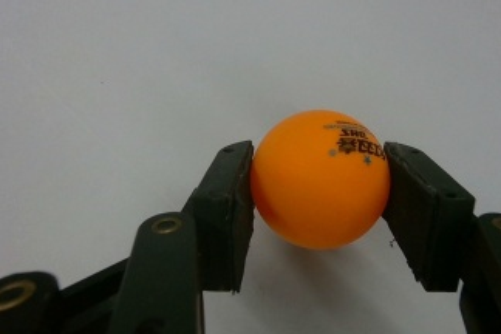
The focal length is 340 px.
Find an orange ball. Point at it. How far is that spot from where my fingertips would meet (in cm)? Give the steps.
Where the fingertips would meet: at (316, 167), depth ≈ 11.2 cm
Orange ball: at (319, 173), depth ≈ 7.5 cm
Ahead = object depth − fingertip depth = 7.5 − 11.2 = -3.7 cm
Right of the fingertips ≈ -0.2 cm
Down from the fingertips ≈ -0.1 cm
Distance = √(ahead² + right² + down²) = √((-3.7)² + (-0.2)² + (-0.1)²) = 3.7 cm
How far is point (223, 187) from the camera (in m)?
0.07
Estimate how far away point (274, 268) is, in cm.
12.7
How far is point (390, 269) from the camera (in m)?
0.13
